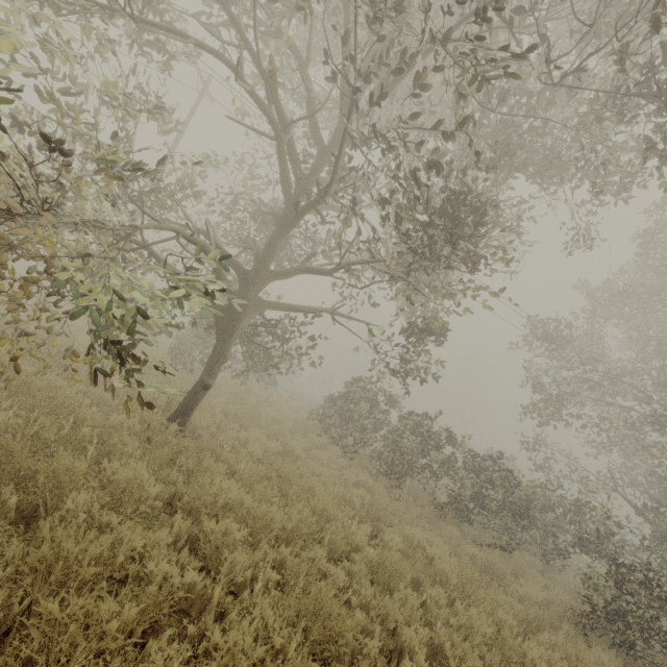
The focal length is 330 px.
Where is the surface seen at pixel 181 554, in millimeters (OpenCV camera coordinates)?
(-1828, 2669, 4020)

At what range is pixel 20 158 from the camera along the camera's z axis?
4039mm

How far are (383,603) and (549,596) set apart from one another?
648 cm

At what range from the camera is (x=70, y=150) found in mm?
2756

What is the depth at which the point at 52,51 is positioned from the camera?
12.3 ft

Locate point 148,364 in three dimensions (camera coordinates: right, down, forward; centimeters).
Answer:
(-630, 105, 1135)

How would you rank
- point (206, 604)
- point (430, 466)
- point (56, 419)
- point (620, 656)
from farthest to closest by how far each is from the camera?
point (430, 466), point (620, 656), point (56, 419), point (206, 604)

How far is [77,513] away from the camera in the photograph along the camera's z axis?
3.60 metres

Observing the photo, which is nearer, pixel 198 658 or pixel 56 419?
pixel 198 658

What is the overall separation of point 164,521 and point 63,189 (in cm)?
521

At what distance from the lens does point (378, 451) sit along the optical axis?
13945 millimetres

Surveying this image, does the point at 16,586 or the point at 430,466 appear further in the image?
the point at 430,466

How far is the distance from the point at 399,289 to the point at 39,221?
4662 millimetres

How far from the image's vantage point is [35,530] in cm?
360

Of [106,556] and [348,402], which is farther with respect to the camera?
[348,402]

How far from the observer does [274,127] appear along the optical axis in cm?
688

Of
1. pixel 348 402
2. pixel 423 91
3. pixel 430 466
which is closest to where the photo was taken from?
pixel 423 91

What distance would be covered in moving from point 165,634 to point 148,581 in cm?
77

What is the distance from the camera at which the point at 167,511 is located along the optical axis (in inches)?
196

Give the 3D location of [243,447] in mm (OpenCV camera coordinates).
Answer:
(-2329, 2949, 8617)
